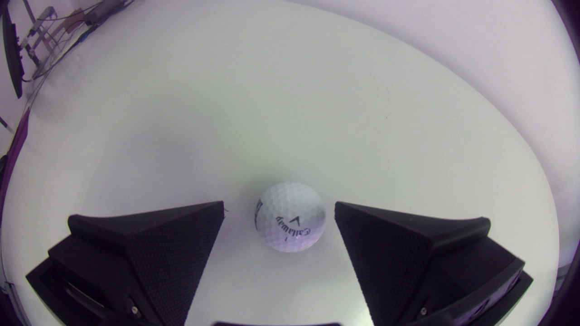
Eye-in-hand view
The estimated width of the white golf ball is 1.5 in.
